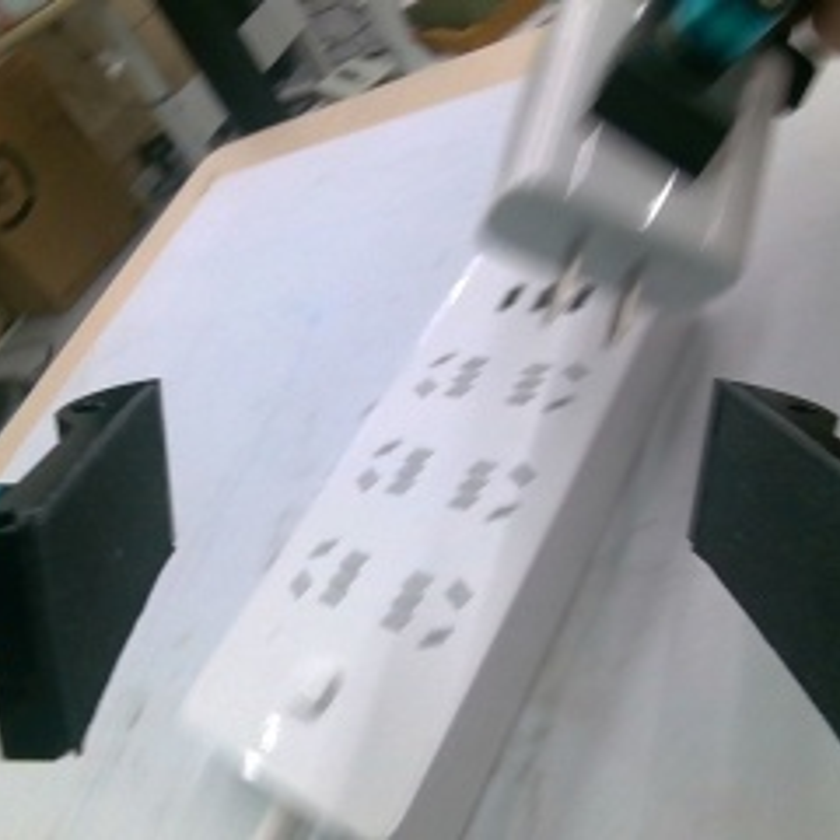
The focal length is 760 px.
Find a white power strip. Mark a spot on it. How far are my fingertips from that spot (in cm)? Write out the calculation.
Where the fingertips would meet: pixel (429, 470), depth: about 11.4 cm
White power strip: pixel (362, 691), depth: about 20.6 cm
Forward = object depth - fingertip depth = 20.6 - 11.4 = 9.2 cm
Right of the fingertips: about -1.0 cm
Down from the fingertips: about 6.6 cm
Distance = sqrt(forward^2 + right^2 + down^2) = sqrt(9.2^2 + (-1.0)^2 + 6.6^2) = 11.4 cm
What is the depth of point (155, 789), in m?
0.253
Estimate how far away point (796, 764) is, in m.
0.174
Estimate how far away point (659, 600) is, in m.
0.215
